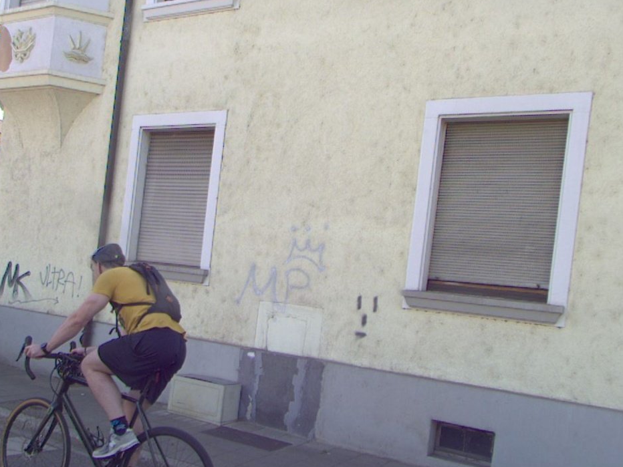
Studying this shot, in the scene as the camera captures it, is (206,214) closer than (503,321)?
No

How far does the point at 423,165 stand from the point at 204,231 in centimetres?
285

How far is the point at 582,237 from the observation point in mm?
6327

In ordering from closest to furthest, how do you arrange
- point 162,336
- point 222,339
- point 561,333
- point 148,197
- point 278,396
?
point 162,336, point 561,333, point 278,396, point 222,339, point 148,197

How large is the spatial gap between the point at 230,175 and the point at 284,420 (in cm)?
291

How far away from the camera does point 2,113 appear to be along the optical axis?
9.99 metres

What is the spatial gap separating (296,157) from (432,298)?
226 centimetres

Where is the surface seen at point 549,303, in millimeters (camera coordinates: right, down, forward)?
(2209, 644, 6395)

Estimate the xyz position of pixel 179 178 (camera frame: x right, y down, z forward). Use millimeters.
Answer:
(-1752, -702, 8698)

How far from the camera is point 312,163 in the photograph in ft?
25.0

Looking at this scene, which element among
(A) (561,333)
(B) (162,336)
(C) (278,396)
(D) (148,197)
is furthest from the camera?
(D) (148,197)

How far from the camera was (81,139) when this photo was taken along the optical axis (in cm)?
930

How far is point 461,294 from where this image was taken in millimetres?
6917

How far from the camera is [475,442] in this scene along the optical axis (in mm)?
8983

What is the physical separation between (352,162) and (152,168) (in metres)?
2.96

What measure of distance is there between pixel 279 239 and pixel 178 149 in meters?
2.04

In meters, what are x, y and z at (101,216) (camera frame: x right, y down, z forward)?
(-2.92, -0.24, 8.98)

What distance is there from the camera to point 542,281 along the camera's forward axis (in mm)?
6556

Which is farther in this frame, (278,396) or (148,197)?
(148,197)

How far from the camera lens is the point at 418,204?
703 centimetres

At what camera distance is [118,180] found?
891cm

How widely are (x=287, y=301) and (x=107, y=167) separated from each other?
3336 millimetres
